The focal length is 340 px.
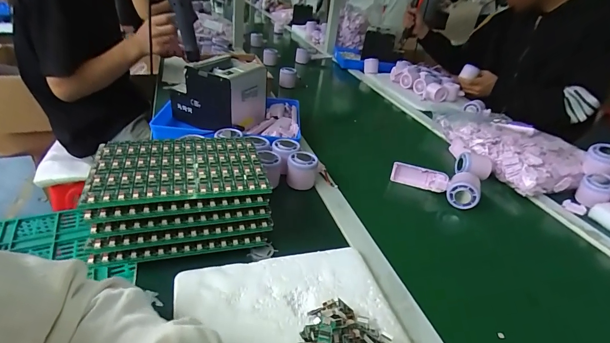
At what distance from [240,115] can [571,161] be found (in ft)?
2.372

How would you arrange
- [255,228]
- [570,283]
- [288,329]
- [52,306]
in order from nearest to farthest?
[52,306] < [288,329] < [255,228] < [570,283]

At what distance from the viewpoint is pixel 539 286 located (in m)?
0.710

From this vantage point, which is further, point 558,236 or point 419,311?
point 558,236

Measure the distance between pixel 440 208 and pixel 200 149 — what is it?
467mm

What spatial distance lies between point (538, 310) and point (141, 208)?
783mm

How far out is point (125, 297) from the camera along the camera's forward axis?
0.301 m

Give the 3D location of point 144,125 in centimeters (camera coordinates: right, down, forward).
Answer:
(-49.1, -14.0, 102.0)

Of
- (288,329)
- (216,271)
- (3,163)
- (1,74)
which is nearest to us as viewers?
(288,329)

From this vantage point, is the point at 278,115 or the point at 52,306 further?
the point at 278,115

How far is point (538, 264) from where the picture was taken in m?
0.716

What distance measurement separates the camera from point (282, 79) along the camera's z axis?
108.8cm

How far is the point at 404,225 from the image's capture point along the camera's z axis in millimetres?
813

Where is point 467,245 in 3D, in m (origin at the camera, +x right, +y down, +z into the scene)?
(0.374, 0.171, 0.777)

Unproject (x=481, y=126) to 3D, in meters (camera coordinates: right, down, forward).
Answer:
(0.453, -0.115, 0.864)

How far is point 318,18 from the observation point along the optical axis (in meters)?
1.819

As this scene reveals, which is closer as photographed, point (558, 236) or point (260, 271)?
point (260, 271)

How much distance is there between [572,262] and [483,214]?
0.595 feet

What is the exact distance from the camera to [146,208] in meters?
0.413

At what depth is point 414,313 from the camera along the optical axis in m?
0.423

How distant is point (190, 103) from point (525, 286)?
0.818 m

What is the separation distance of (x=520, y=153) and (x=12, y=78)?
139.9cm

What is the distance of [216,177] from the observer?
1.512 ft
